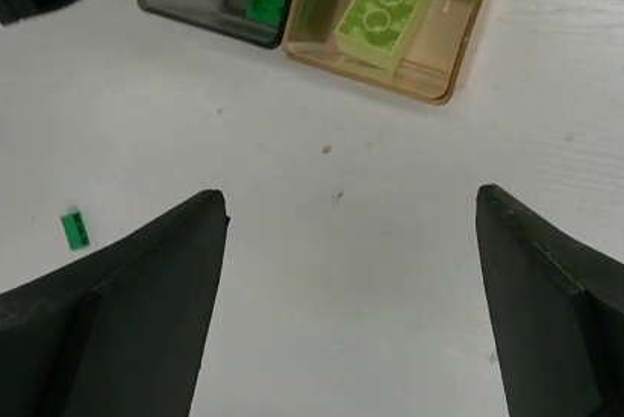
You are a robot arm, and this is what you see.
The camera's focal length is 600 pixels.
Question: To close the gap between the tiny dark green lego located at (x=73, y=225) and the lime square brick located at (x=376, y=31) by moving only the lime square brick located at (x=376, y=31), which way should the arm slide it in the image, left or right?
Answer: left

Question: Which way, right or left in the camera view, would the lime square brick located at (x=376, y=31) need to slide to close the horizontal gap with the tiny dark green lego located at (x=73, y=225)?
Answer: left

